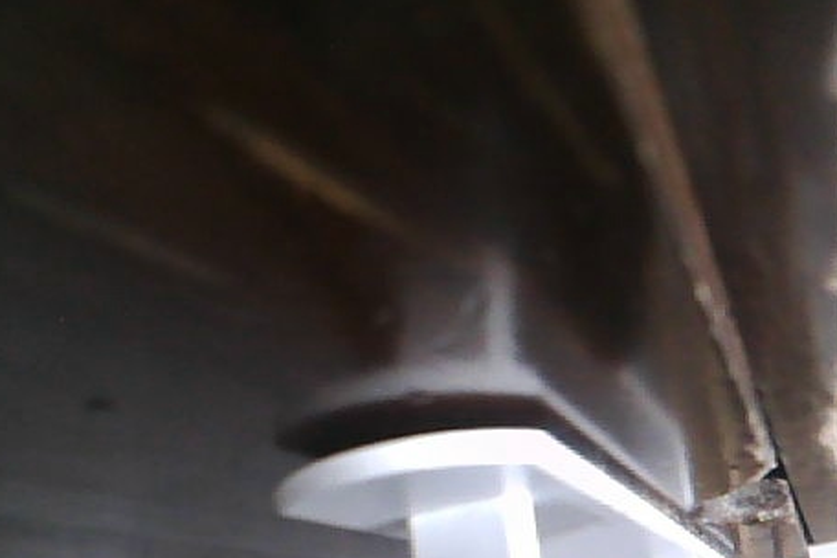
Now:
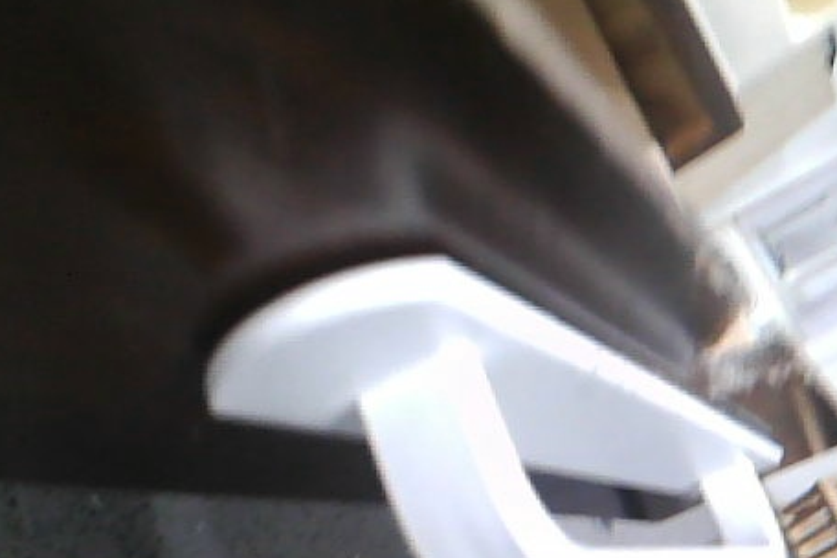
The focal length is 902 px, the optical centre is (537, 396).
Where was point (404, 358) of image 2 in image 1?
moved
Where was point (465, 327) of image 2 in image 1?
moved
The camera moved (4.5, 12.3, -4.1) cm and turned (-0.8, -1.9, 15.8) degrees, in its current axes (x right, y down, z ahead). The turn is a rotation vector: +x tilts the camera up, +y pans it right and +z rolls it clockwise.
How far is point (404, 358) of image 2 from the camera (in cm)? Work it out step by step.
Match in image 1: it moved, so can't triangulate
Estimated depth ≈ 9.9 cm
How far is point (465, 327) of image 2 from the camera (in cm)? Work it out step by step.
Match in image 1: it moved, so can't triangulate
Estimated depth ≈ 9.8 cm
